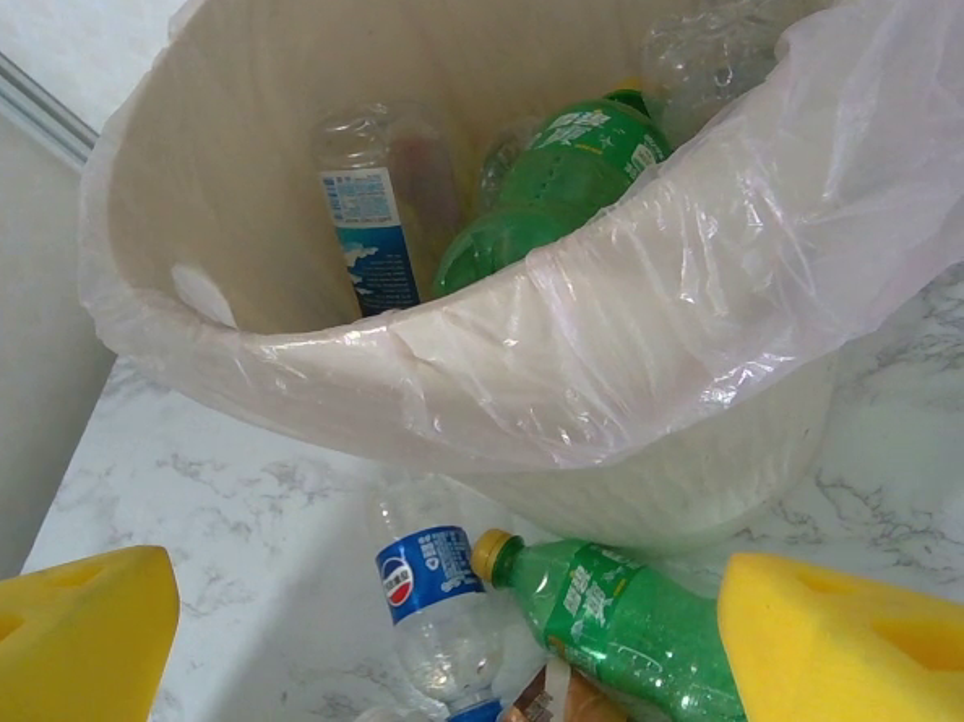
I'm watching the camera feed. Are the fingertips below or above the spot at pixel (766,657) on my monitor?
Above.
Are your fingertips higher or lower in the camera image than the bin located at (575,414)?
Lower.
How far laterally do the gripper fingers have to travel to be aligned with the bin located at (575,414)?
2.8 centimetres right.
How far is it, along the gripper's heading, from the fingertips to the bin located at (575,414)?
5.5 centimetres.
